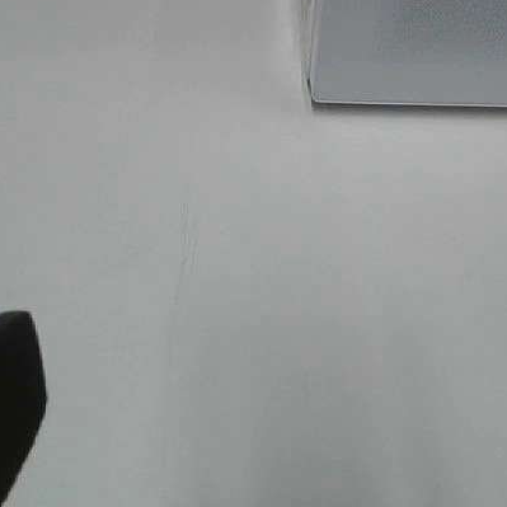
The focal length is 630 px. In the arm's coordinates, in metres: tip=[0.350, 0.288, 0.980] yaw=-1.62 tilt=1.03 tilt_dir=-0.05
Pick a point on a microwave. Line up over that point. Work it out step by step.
Microwave: pixel (505, 22)
Where the gripper would land: below the picture
Gap right in the picture ≈ 0.164 m
Gap up in the picture ≈ 0.350 m
Picture right, in the arm's axes = (cos(yaw), sin(yaw)) = (cos(-1.62), sin(-1.62)) = (-0.049, -0.999)
Picture up, in the arm's axes = (-sin(yaw), cos(yaw)) = (0.999, -0.049)
Move = gap right · picture right + gap up · picture up = 0.164 · (-0.049, -0.999) + 0.350 · (0.999, -0.049) = (0.342, -0.181) m
Goal = tip + move = (0.350, 0.288) + (0.342, -0.181) = (0.692, 0.107) m
Length of the move = √(0.342² + (-0.181)²) = 0.387 m
Lined up already (within 0.02 m)? 0.387 ≥ 0.02, so no
